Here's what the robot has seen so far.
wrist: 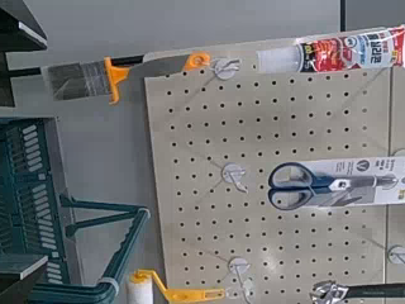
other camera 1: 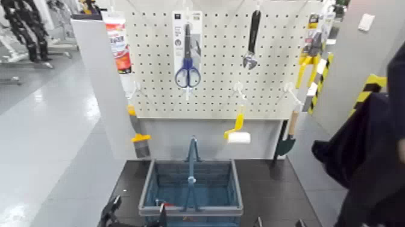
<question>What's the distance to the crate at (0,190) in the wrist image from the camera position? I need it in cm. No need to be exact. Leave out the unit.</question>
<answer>37</answer>
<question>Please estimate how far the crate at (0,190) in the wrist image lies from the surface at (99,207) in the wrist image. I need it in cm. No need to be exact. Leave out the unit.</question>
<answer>14</answer>
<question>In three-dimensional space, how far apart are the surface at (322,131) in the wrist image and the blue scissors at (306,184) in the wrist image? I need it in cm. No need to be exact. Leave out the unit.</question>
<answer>13</answer>
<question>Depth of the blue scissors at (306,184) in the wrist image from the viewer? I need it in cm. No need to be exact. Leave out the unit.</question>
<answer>39</answer>
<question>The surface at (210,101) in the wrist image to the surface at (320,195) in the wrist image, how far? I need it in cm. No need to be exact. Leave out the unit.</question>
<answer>22</answer>
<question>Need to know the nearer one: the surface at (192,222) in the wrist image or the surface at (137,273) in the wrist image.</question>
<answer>surface at (137,273) in the wrist image</answer>
